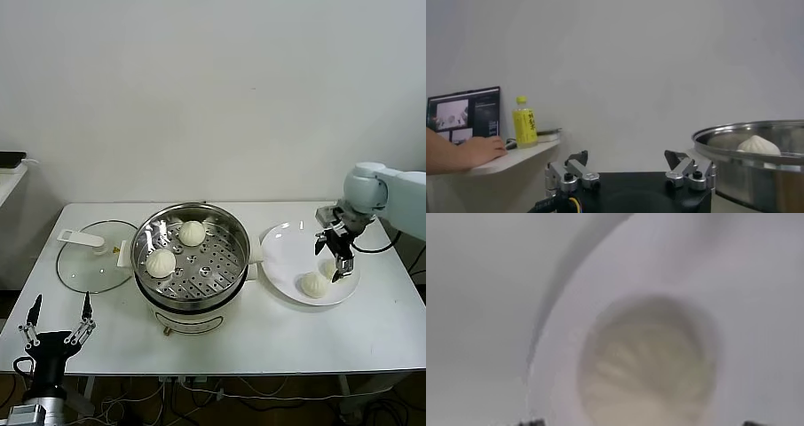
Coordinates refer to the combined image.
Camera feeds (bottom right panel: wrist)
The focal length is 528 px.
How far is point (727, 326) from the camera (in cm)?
33.9
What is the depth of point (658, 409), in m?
0.341
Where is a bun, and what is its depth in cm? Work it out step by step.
Position in the image: (647, 368)
Endpoints: (587, 414), (703, 341)
Size in pixels = sqrt((703 - 587)^2 + (414 - 341)^2) = 137 px
Physical size: about 8.7 cm
Depth = focal length * physical size / size in pixels = 528 * 8.7 / 137 = 33.5 cm
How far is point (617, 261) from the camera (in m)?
0.322
